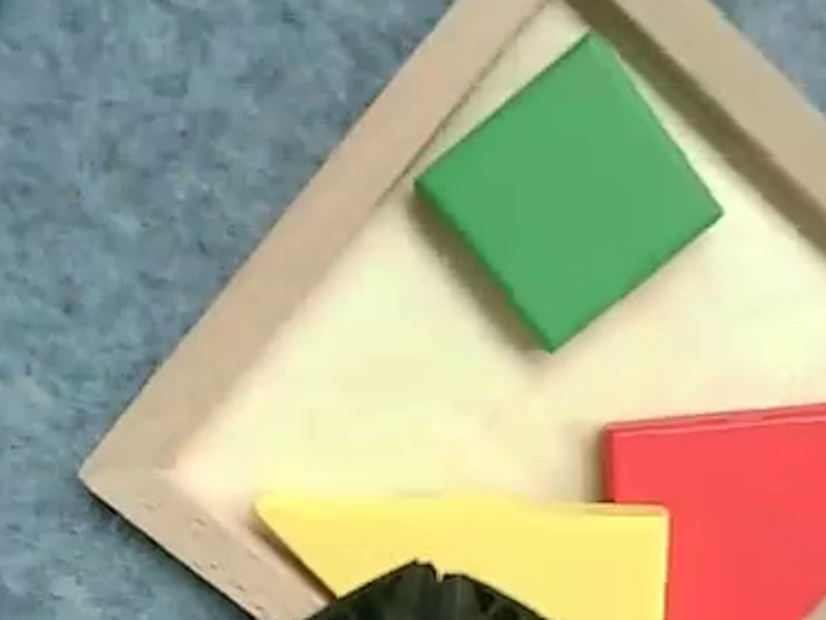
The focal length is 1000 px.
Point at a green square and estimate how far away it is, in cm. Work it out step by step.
Position in the image: (568, 191)
Edges: (483, 265), (658, 122)
Apparent size = √((658 - 483)² + (265 - 122)²) = 226 px
Actual size ≈ 3.5 cm
Depth = focal length × actual size / apparent size = 1000 × 3.5 / 226 = 15.5 cm
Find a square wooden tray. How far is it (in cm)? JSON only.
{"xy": [213, 370], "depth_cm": 16.6}
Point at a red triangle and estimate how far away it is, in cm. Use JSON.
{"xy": [789, 505], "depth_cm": 16.8}
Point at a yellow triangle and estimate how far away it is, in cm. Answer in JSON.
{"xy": [523, 556], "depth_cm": 16.2}
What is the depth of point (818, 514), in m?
0.169
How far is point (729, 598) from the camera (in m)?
0.171
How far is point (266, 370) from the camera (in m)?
0.167
